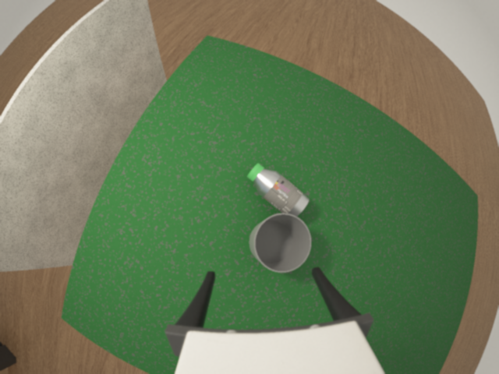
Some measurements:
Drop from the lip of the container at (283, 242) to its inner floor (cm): 7.2 cm
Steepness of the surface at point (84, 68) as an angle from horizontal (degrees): 90°
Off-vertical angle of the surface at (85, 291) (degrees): 90°
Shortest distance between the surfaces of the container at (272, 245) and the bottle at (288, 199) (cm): 0.7 cm
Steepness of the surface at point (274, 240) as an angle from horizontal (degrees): 0°
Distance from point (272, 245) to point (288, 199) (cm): 8.7 cm
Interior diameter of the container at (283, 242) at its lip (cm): 8.1 cm
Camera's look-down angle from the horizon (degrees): 74°
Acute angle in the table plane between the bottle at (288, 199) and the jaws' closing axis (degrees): 40°
